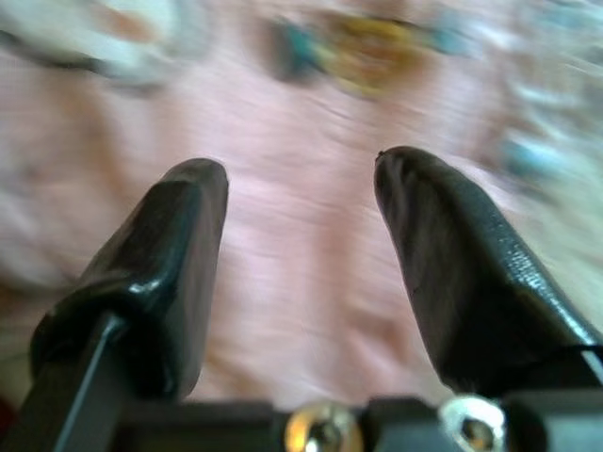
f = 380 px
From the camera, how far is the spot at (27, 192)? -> It's about 18.7 cm away.
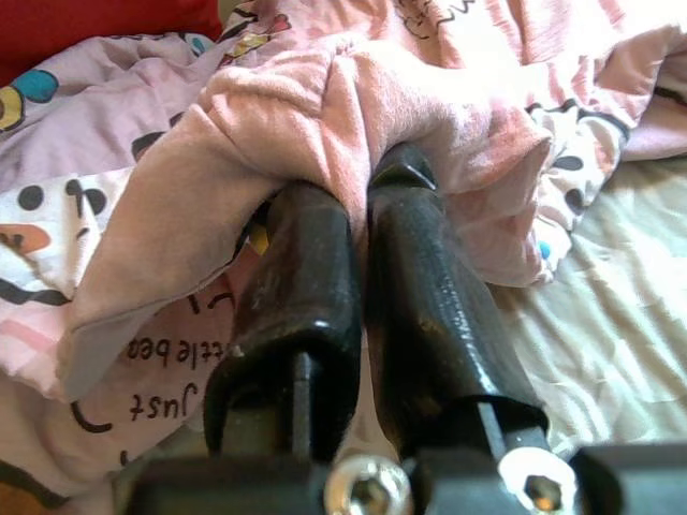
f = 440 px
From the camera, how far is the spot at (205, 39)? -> It's about 62.1 cm away.
